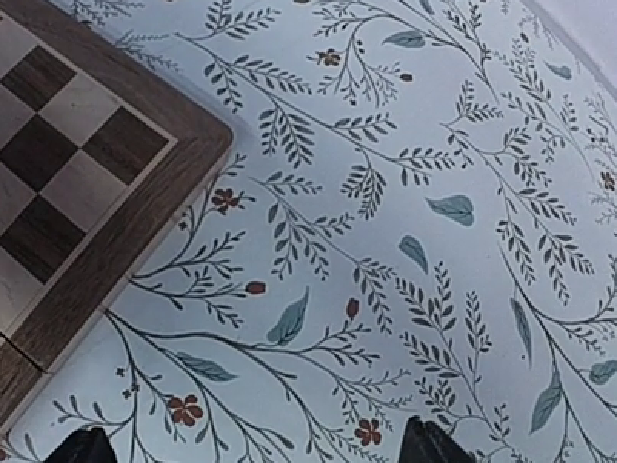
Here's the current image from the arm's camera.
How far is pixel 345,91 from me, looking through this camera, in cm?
30.2 centimetres.
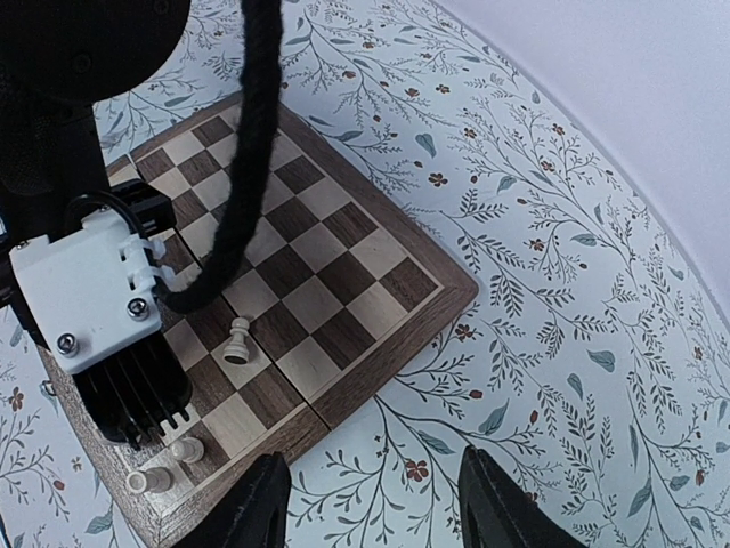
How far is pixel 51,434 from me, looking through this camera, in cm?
20.7 centimetres.
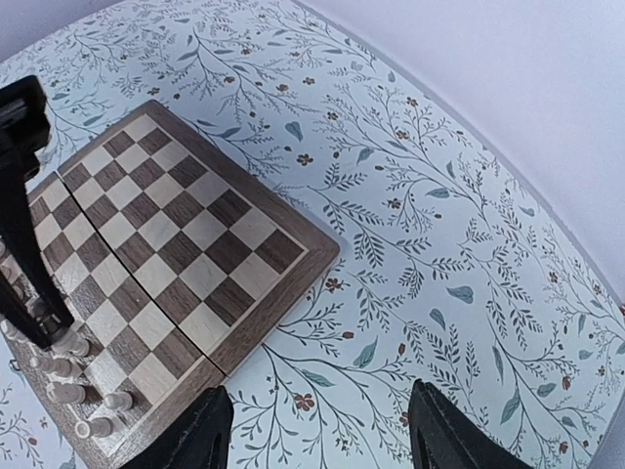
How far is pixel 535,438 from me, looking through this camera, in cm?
24.0 centimetres.
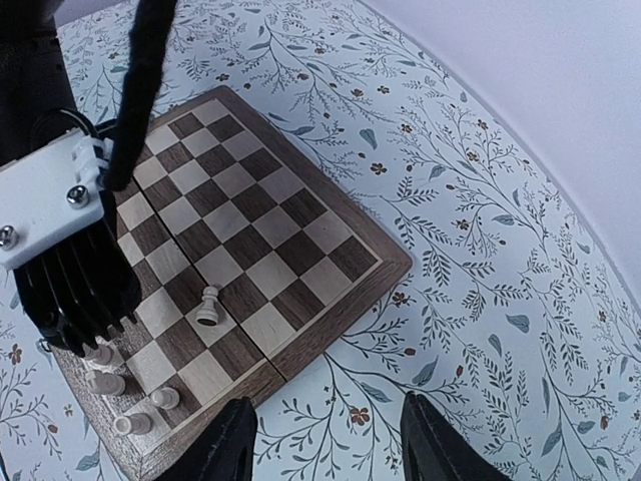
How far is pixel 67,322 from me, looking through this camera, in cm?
6.9 centimetres.
